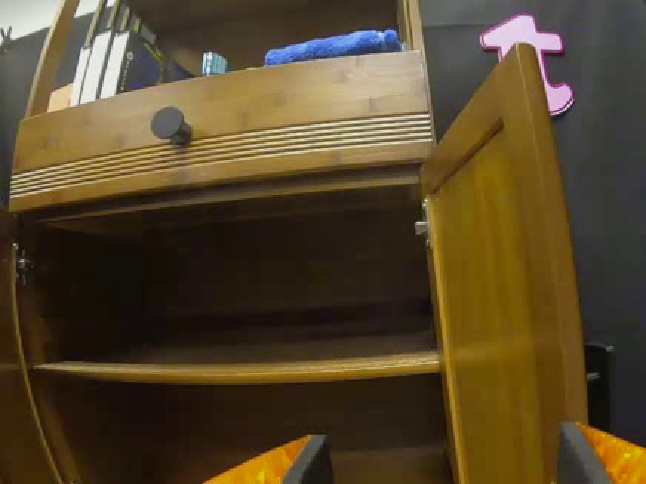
1. the inner shelf at (249, 367) further than 85 cm from cam
Write 1 for yes and 0 for no.
0
2. the brown wooden shoe cabinet at (220, 120) further than 100 cm from cam
Write 1 for yes and 0 for no.
0
3. the blue cloth at (331, 46) further than 40 cm from cam
Write 1 for yes and 0 for no.
1
4. the spot at pixel (246, 0) further than 200 cm from cam
Write 1 for yes and 0 for no.
0
5. the spot at pixel (591, 54) further than 43 cm from cam
Write 1 for yes and 0 for no.
1
